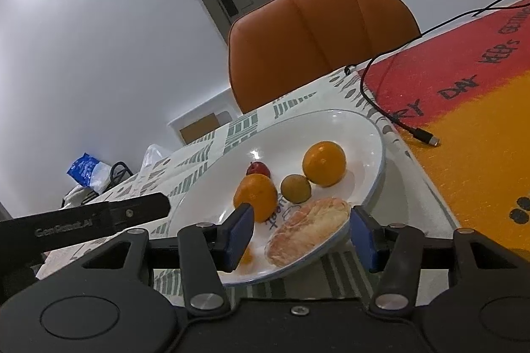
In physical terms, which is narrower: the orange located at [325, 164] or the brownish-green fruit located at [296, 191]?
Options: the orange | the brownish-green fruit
the brownish-green fruit

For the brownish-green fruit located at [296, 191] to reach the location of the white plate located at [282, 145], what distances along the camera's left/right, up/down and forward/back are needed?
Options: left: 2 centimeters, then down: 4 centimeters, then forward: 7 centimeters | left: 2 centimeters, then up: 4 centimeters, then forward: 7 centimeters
left: 2 centimeters, then up: 4 centimeters, then forward: 7 centimeters

